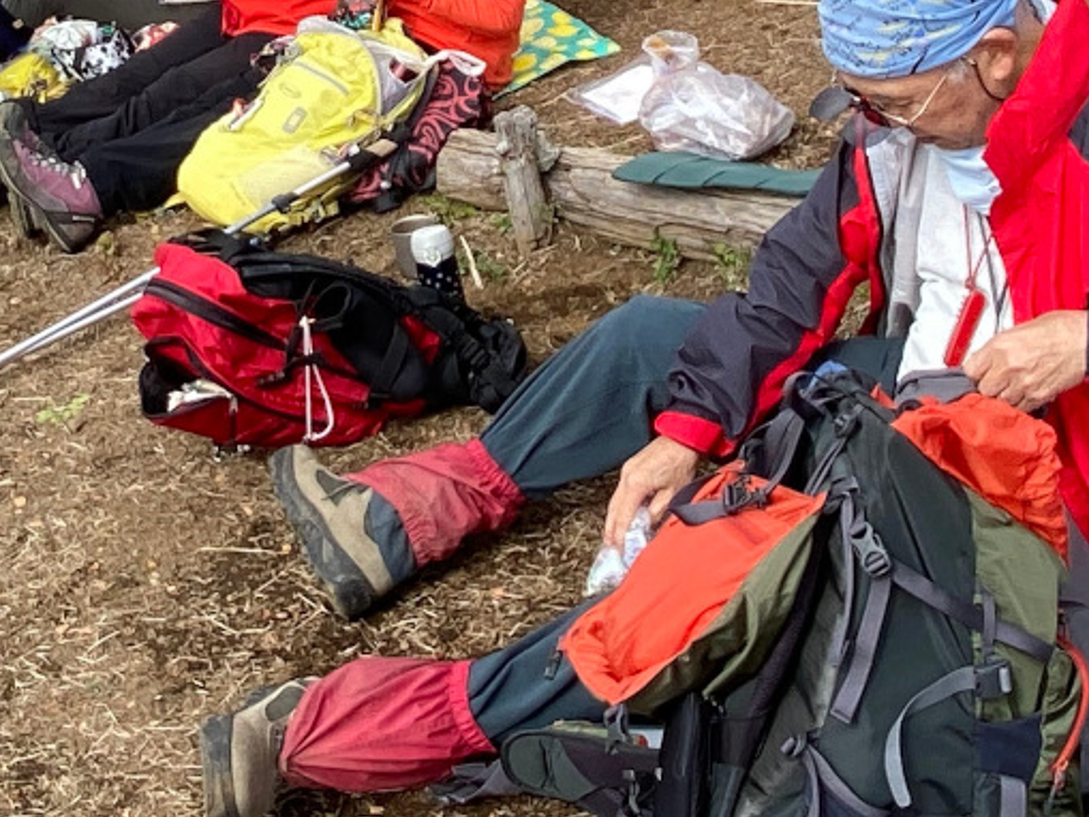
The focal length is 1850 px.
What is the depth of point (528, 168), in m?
4.359
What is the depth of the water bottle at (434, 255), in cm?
394.5
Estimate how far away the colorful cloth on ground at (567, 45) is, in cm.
550.4
